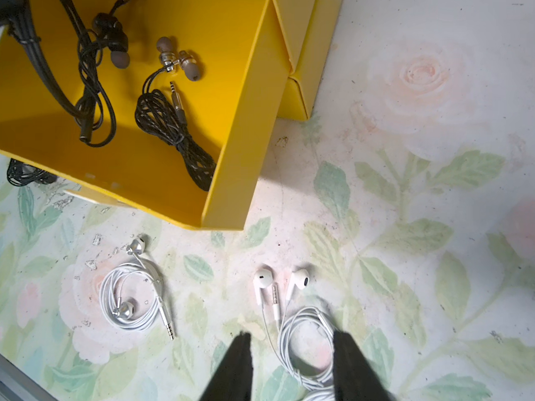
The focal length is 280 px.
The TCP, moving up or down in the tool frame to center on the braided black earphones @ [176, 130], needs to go 3.2 centimetres up.
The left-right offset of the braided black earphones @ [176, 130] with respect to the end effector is 7.8 centimetres left.
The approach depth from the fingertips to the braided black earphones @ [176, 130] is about 12.8 centimetres.
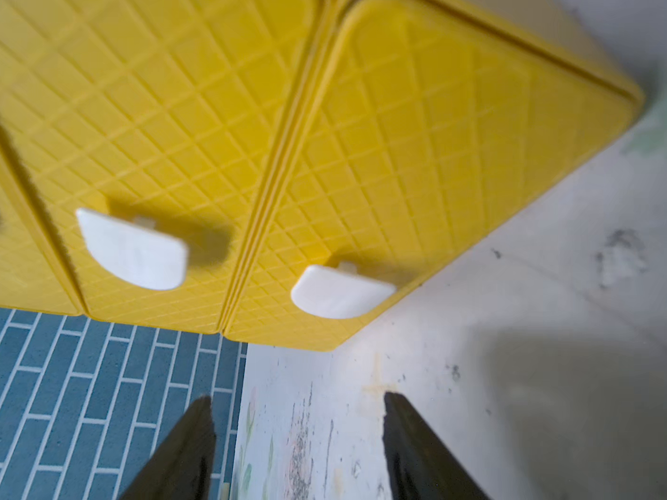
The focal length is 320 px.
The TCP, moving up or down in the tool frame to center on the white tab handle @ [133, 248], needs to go 3.6 centimetres up.
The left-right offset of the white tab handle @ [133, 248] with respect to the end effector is 5.1 centimetres left.
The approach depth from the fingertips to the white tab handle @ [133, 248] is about 2.6 centimetres.
